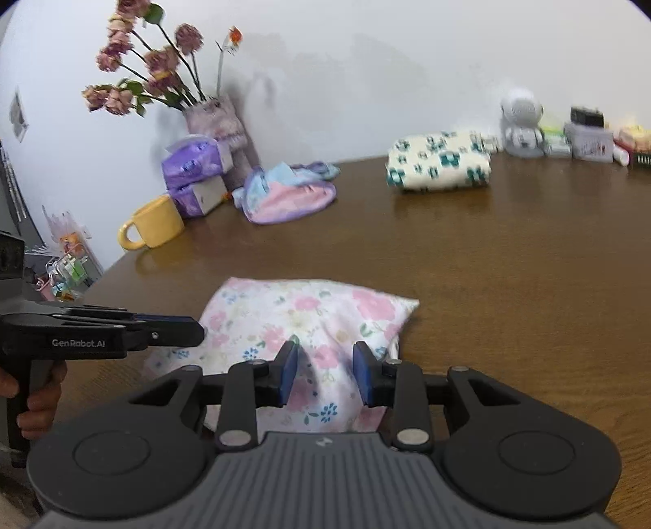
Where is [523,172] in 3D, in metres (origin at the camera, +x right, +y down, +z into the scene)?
(0.316, -0.165, 0.392)

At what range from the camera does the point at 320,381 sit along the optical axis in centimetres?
13.0

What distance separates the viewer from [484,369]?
0.167 metres

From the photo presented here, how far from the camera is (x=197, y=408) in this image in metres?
0.074

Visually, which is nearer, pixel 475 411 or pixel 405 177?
pixel 475 411

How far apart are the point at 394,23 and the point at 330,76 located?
0.610ft

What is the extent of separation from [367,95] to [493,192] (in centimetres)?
36.8

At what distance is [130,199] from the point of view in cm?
102.5

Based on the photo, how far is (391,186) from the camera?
45.0cm

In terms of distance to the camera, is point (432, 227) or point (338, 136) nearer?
point (432, 227)

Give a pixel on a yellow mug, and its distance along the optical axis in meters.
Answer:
(155,224), 0.518 meters

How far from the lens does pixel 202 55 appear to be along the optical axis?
59.3 cm

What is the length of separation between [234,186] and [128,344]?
597mm

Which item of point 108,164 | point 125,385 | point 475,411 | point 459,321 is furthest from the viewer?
point 108,164

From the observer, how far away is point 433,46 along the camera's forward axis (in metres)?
0.448

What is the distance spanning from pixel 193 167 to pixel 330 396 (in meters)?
0.565

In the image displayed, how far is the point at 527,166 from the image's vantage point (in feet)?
1.335

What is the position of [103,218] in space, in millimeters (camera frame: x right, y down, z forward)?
(-1098, -283, 1189)
